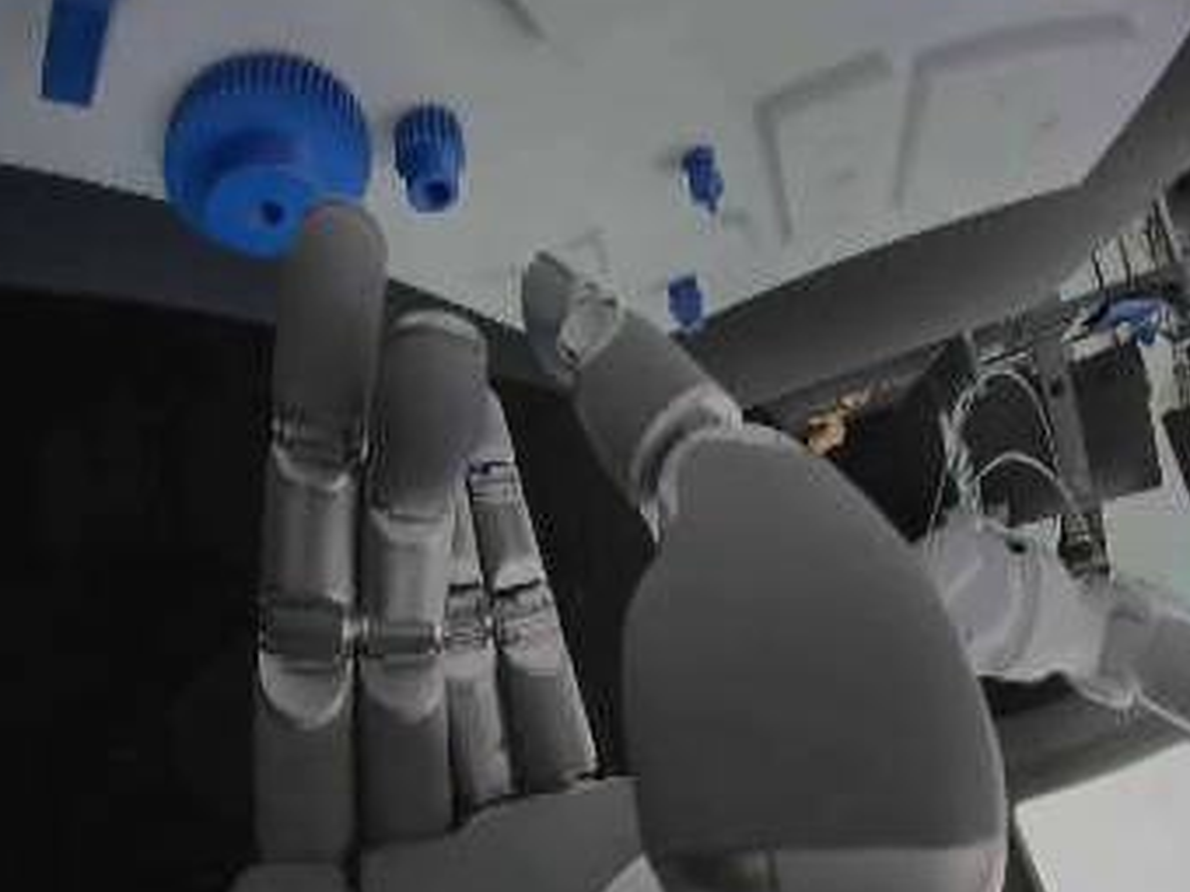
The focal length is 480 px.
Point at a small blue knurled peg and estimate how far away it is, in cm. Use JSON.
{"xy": [428, 152], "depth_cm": 11.4}
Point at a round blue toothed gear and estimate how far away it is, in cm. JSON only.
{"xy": [264, 152], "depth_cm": 9.0}
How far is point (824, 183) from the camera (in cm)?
18.5
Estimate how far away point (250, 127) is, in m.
0.087
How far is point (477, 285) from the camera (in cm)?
21.9
